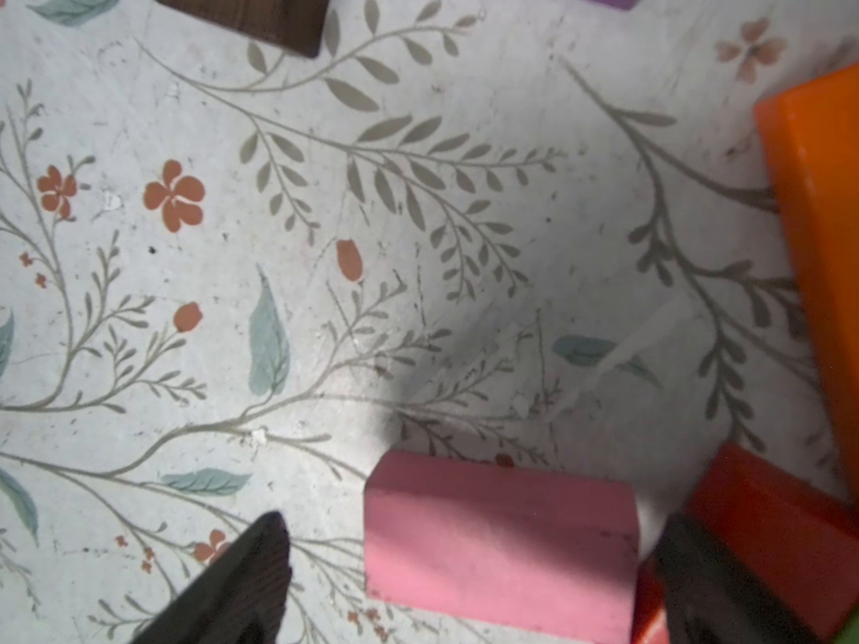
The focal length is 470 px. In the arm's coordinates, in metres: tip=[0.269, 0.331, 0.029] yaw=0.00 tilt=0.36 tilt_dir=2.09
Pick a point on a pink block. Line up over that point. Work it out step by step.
Pink block: pixel (498, 545)
Spot straight below the gripper: (488, 521)
Offset right in the image ≈ 0.003 m
Offset up in the image ≈ -0.005 m
Image right, in the arm's axes = (cos(yaw), sin(yaw)) = (cos(0.00), sin(0.00)) = (1.000, 0.000)
Image up, in the arm's axes = (-sin(yaw), cos(yaw)) = (0.000, 1.000)
Move = offset right × image right + offset up × image up = 0.003 × (1.000, 0.000) + (-0.005) × (0.000, 1.000) = (0.003, -0.005) m
New position = tip + move = (0.269, 0.331) + (0.003, -0.005) = (0.272, 0.326) m
Length of the move = √(0.003² + (-0.005)²) = 0.006 m
Lined up before the move (within 0.02 m)? 0.006 < 0.02, so yes
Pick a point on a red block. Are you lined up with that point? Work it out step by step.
Red block: pixel (790, 531)
Spot straight below the gripper: (488, 521)
Offset right in the image ≈ 0.059 m
Offset up in the image ≈ 0.006 m (measured parallel to the ground, though from here the point appears below the landing spot)
Image right, in the arm's axes = (cos(yaw), sin(yaw)) = (cos(0.00), sin(0.00)) = (1.000, 0.000)
Image up, in the arm's axes = (-sin(yaw), cos(yaw)) = (0.000, 1.000)
Move = offset right × image right + offset up × image up = 0.059 × (1.000, 0.000) + 0.006 × (0.000, 1.000) = (0.059, 0.006) m
New position = tip + move = (0.269, 0.331) + (0.059, 0.006) = (0.328, 0.337) m
Length of the move = √(0.059² + 0.006²) = 0.059 m
Lined up (within 0.02 m)? 0.059 ≥ 0.02, so no
